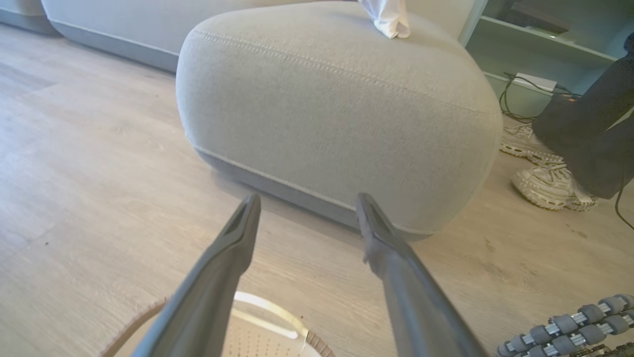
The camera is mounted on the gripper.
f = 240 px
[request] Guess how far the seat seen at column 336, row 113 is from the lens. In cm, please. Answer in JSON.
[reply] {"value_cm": 37.4}
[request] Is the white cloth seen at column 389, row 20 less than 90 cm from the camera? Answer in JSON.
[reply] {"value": true}
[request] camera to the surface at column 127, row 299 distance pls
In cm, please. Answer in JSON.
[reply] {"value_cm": 38.1}
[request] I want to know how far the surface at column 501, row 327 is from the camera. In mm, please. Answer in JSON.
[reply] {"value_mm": 451}
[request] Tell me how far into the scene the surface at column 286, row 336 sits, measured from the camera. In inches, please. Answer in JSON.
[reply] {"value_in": 10.4}
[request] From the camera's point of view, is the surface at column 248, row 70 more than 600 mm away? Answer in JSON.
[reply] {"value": false}
